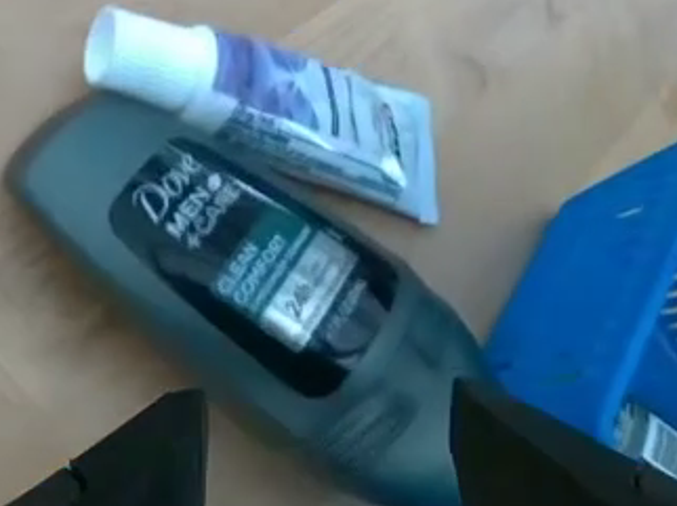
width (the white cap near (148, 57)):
1.6 centimetres
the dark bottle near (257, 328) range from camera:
11.9 centimetres
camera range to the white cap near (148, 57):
13.0 centimetres
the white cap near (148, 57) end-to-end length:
2.6 centimetres
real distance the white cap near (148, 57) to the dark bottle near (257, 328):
5.6 centimetres
